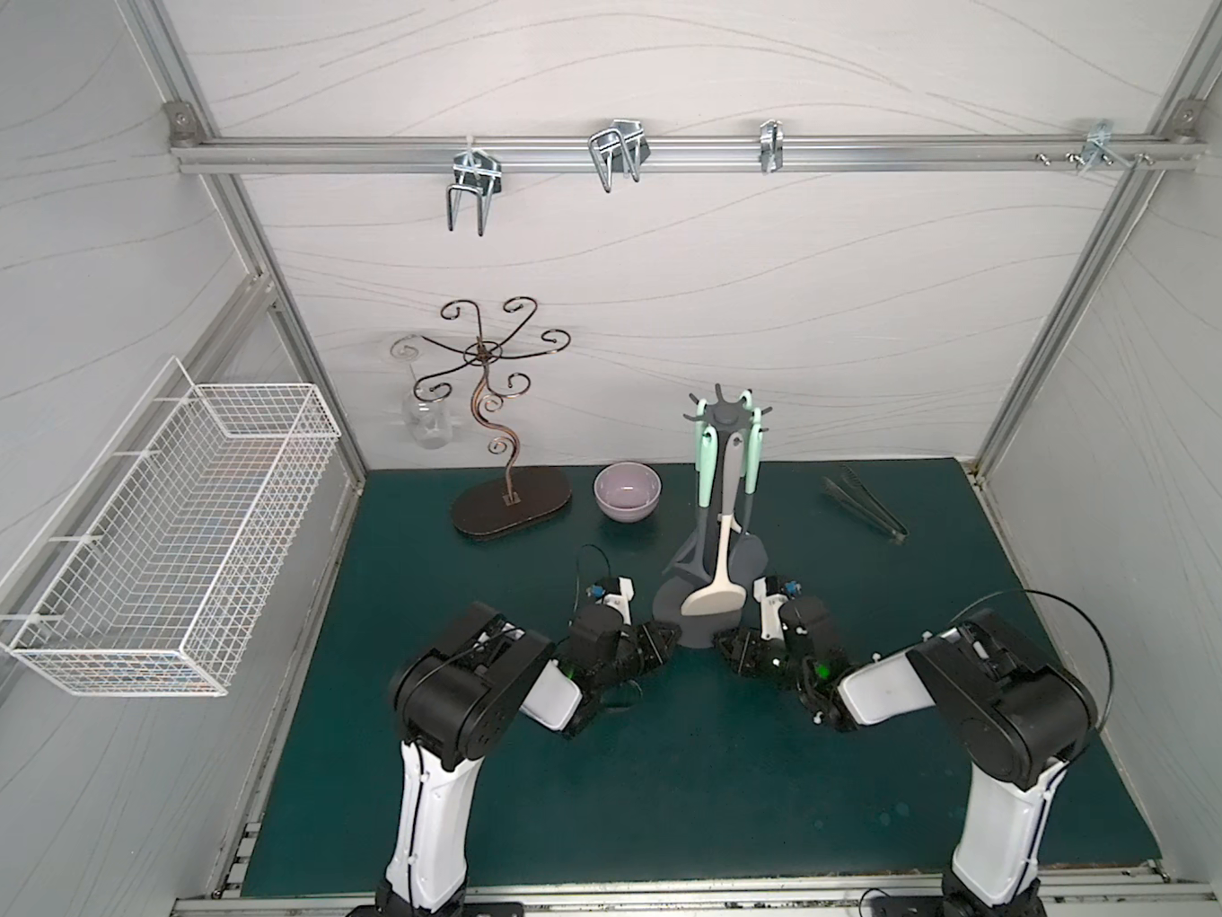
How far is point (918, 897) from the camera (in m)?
0.775
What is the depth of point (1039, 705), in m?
0.524
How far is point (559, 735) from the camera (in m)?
0.763
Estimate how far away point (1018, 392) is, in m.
1.122
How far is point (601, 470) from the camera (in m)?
1.140
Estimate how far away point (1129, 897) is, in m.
0.792
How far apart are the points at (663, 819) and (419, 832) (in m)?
0.350
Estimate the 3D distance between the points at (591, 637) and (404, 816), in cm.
27.7
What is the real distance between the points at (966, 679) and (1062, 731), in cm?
7.9
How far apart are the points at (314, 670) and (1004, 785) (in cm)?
89.6
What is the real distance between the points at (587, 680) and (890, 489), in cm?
69.6
